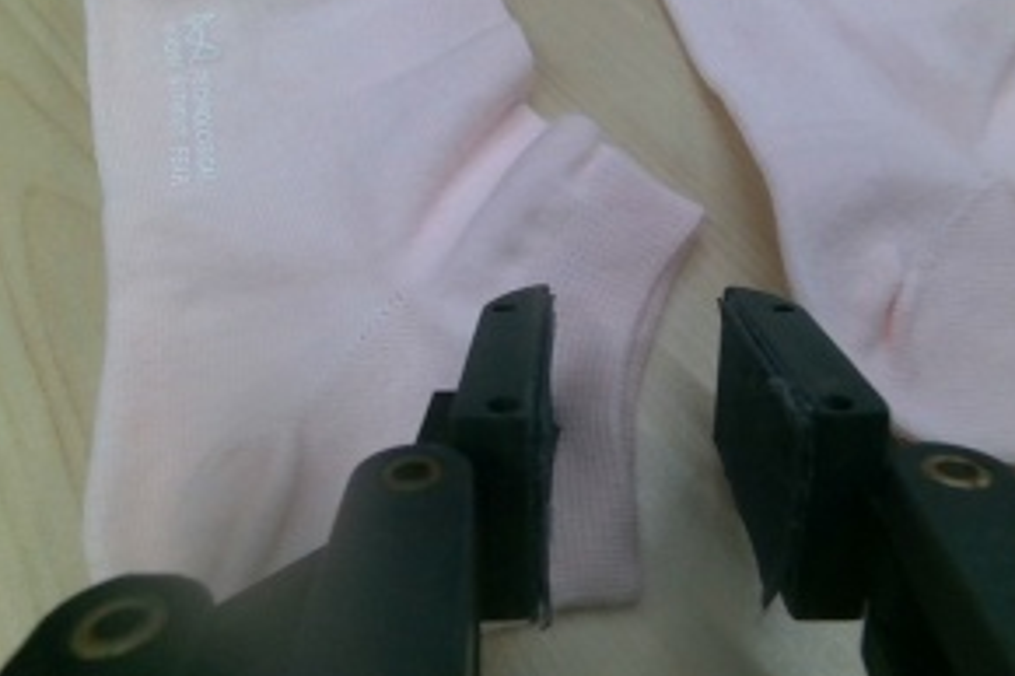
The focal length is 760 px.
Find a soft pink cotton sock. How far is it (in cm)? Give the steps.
Position in the image: (344, 190)
Endpoints: (110, 248), (680, 248)
Size in pixels = 680 - 110 = 570 px
Real size: about 9.6 cm
Depth = focal length * real size / size in pixels = 760 * 9.6 / 570 = 12.8 cm
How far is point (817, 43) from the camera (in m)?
0.158
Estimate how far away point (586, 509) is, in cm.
10.8
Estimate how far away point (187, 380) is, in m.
0.116
